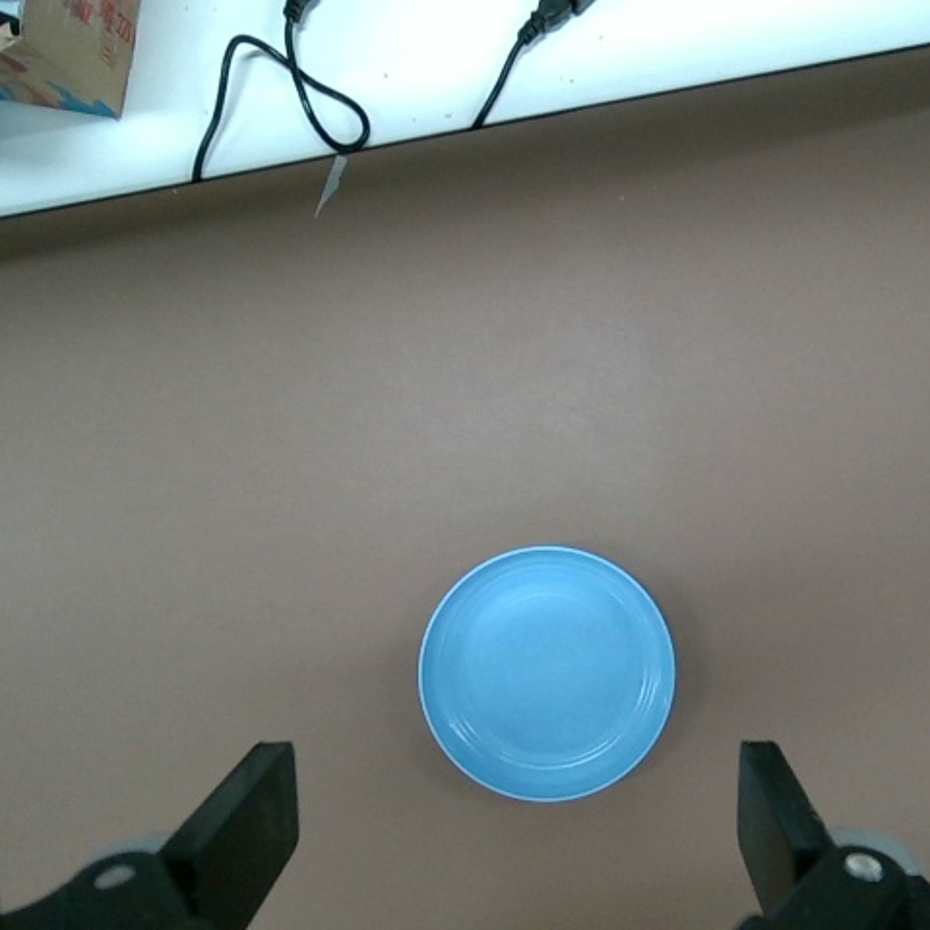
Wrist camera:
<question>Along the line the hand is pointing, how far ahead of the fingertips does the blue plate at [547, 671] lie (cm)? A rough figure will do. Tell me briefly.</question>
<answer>About 42 cm, forward only.</answer>
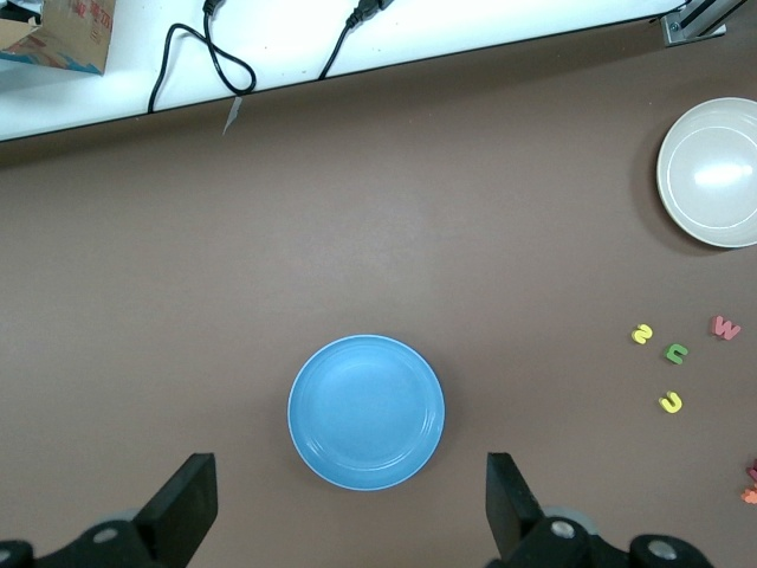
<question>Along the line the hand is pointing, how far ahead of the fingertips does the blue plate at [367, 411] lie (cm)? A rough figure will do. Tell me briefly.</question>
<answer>About 42 cm, forward only.</answer>
